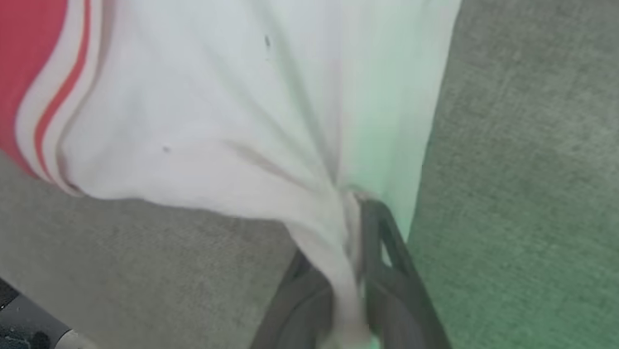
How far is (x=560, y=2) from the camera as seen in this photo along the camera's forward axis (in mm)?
85

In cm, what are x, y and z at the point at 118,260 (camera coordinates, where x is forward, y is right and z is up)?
(14.3, -6.3, -2.8)

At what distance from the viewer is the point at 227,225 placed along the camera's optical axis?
0.124 m

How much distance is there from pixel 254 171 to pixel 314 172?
14mm

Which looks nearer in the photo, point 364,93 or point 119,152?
point 364,93

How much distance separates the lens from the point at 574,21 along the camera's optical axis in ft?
0.278

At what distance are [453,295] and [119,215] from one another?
0.106 m

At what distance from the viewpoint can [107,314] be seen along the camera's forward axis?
5.86 inches

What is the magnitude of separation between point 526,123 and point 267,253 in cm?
7.7

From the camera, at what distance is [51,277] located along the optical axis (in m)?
0.156

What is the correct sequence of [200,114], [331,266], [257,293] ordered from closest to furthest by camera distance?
1. [331,266]
2. [200,114]
3. [257,293]

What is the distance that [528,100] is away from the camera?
0.091 meters

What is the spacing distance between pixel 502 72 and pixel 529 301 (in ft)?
0.184

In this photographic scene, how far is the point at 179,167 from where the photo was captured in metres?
0.104

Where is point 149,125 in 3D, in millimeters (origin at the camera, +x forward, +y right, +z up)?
(106, -40, 12)

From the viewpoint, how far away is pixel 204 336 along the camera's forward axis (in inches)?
5.37

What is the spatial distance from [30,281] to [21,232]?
0.060ft

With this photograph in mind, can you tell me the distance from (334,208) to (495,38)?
0.179ft

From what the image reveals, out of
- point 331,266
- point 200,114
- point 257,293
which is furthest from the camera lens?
point 257,293

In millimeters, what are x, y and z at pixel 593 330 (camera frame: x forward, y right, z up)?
(95, 68, -37)

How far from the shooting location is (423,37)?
8.7 cm

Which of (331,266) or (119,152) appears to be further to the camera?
(119,152)

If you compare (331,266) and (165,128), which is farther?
(165,128)
